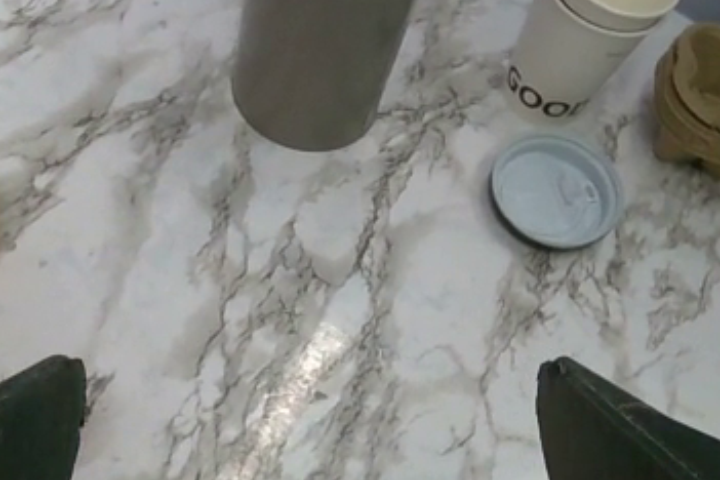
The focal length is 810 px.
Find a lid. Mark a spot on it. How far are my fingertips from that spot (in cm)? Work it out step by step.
Where the fingertips would meet: at (307, 378), depth ≈ 14.9 cm
Lid: at (556, 193), depth ≈ 56.7 cm
Ahead = object depth − fingertip depth = 56.7 − 14.9 = 41.8 cm
Right of the fingertips ≈ 15.8 cm
Down from the fingertips ≈ -7.7 cm
Distance = √(ahead² + right² + down²) = √(41.8² + 15.8² + (-7.7)²) = 45.3 cm
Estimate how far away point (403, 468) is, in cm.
45.8
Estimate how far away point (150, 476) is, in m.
0.427
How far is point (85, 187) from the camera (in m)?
0.503
